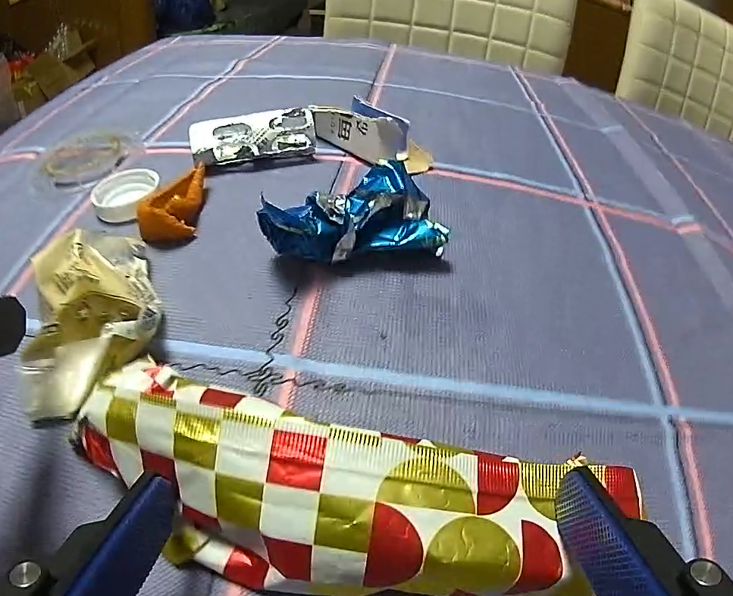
**Now determine: the spot at pixel (211,29) or the spot at pixel (614,192), which is farther from the camera? Tell me briefly.**
My answer is the spot at pixel (211,29).

**In this image, is the spot at pixel (219,500) over 9.3 inches away from the camera? Answer yes or no.**
No

**For the spot at pixel (455,199) and the spot at pixel (556,57), whose distance to the camera is larger? Tell me briefly.**
Looks like the spot at pixel (556,57).

